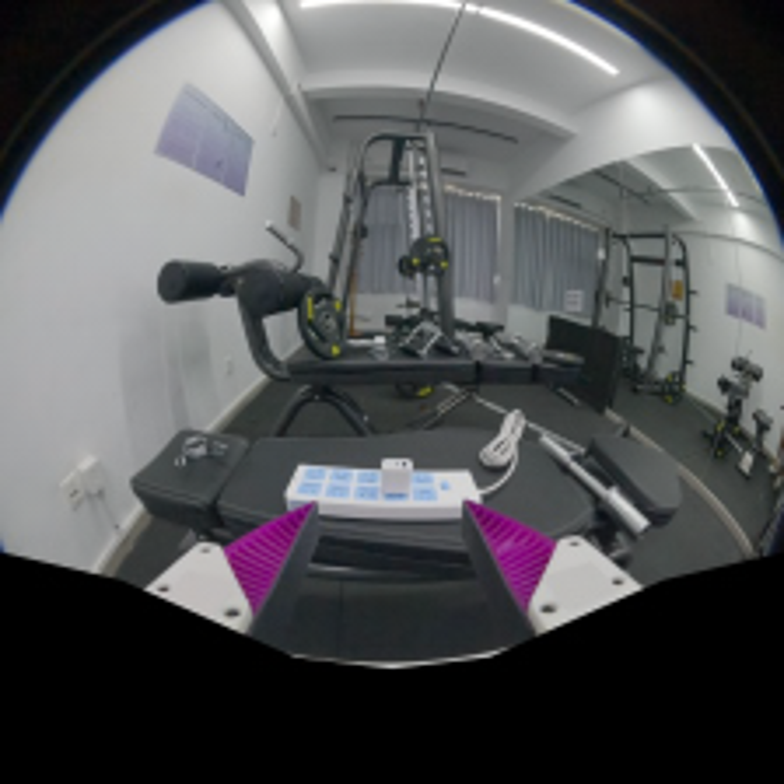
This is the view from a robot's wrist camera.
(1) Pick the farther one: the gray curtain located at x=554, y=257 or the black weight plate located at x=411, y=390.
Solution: the gray curtain
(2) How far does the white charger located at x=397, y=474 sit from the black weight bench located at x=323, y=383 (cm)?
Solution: 65.7 cm
